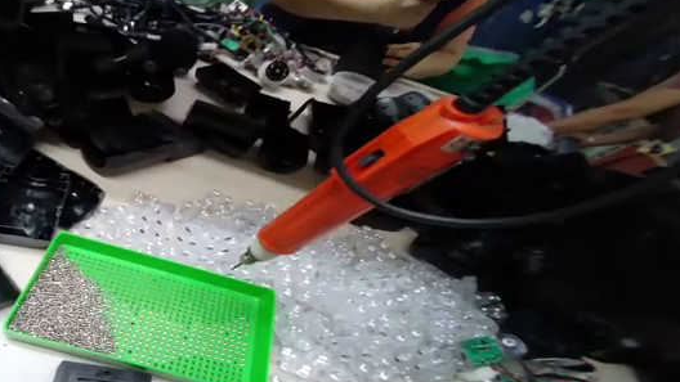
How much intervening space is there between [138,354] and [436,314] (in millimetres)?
350

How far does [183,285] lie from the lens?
0.41 meters

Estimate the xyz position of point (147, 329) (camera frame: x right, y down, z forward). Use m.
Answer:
(-0.163, 0.172, 0.348)

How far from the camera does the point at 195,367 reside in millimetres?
351

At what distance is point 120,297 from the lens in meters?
0.36

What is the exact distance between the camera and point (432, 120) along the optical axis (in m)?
0.23

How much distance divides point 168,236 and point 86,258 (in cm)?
10.6

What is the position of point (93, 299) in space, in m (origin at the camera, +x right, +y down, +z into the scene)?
(-0.215, 0.133, 0.334)

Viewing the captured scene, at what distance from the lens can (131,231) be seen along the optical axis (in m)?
0.42

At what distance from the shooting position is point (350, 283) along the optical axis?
1.733 ft

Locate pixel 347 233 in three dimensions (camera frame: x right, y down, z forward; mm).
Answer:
(12, 78, 647)

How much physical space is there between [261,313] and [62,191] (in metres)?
0.28

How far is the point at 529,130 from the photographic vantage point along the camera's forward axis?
116.1 cm

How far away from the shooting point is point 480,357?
52.7 cm

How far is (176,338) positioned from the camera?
1.182ft

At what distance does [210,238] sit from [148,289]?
115 mm
